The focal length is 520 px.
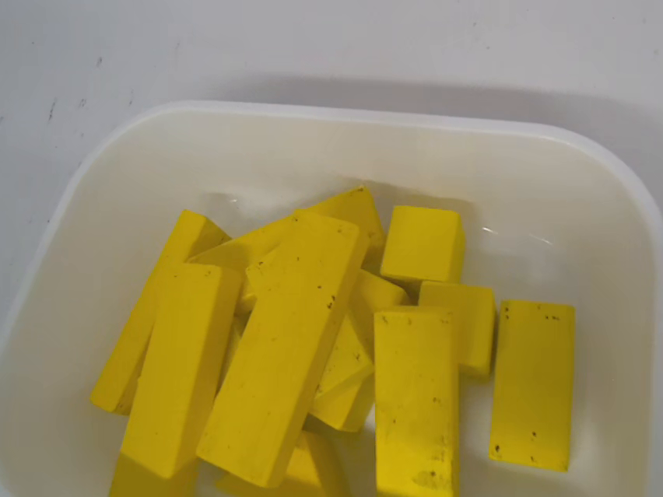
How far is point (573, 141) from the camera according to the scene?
0.599 feet

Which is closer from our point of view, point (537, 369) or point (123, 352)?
point (537, 369)

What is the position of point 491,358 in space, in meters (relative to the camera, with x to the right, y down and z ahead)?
(0.069, 0.044, 0.218)

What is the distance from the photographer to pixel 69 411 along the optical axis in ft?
0.817

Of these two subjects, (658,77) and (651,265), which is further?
(658,77)

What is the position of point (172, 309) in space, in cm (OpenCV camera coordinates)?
(-6.5, 2.4, 22.5)

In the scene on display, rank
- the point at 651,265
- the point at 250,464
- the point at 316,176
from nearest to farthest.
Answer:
the point at 651,265 → the point at 250,464 → the point at 316,176

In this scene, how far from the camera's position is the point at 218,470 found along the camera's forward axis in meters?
0.227

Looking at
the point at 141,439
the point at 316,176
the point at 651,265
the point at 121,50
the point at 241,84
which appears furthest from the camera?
the point at 121,50

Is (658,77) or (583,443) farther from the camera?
(658,77)

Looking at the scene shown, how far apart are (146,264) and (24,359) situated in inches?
2.71

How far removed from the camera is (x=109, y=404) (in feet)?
0.806

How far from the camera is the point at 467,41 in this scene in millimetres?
298

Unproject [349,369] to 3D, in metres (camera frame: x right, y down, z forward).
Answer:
(0.008, 0.044, 0.205)

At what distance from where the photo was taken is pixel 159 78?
34.8cm

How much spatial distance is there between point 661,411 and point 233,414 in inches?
5.57

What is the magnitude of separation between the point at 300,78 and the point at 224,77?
0.170ft

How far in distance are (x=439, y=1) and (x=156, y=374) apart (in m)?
0.253

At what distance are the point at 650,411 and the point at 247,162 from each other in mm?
190

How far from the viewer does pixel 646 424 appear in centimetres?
15.3

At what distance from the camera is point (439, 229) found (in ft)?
0.742

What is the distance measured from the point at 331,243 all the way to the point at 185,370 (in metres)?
0.076

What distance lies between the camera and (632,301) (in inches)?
7.00
